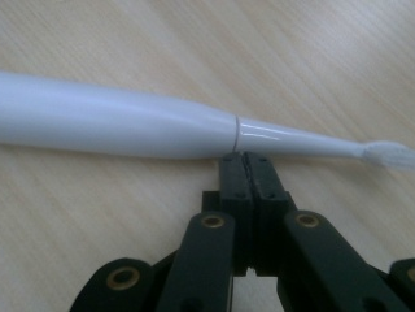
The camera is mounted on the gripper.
depth check: the point at column 144, row 170 vs the point at column 361, row 71, which is farther
(a) the point at column 361, row 71
(b) the point at column 144, row 170
(a)
Guess how far the point at column 148, row 250 is from the lens.
(a) 9.3 inches
(b) 4.3 inches
(b)
Range to the toothbrush at pixel column 102, row 120?
(a) 2.2 inches
(b) 4.1 inches
(b)
Find the distance between the point at column 379, row 199 and the camera.
(a) 3.4 inches
(b) 5.2 inches
(b)
How far does the camera sit from the point at column 123, row 189?
(a) 7.4 inches
(b) 4.5 inches
(b)
Camera distance of the point at column 45, row 122?
(a) 4.0 inches
(b) 1.9 inches
(c) 0.4 inches
(d) 0.9 inches
(a)
